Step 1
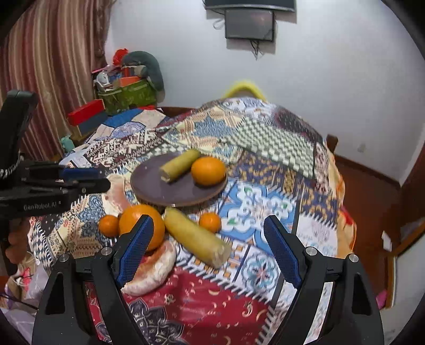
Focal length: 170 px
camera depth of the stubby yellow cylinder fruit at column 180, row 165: 324 millimetres
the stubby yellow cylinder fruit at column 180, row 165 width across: 40 millimetres
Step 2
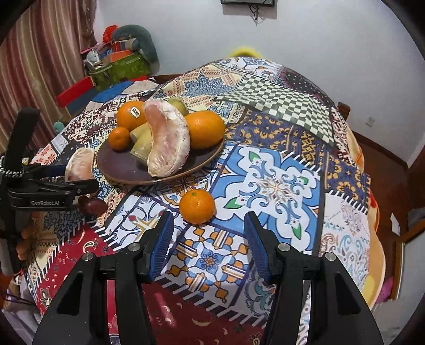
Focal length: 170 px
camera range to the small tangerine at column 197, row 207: 142 millimetres
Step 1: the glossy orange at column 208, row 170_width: 66 millimetres
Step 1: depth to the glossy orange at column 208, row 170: 290 millimetres
